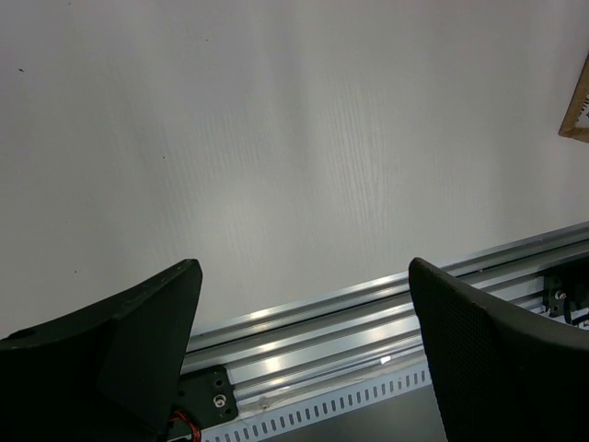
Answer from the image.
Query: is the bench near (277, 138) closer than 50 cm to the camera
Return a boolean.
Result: True
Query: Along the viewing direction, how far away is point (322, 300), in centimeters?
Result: 39.5 cm.
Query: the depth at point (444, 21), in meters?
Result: 0.337 m.
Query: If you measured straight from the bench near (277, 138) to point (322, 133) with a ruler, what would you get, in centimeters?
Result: 4.3 cm.
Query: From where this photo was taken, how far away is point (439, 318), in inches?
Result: 4.5 in.
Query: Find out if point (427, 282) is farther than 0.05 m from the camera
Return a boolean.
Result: True
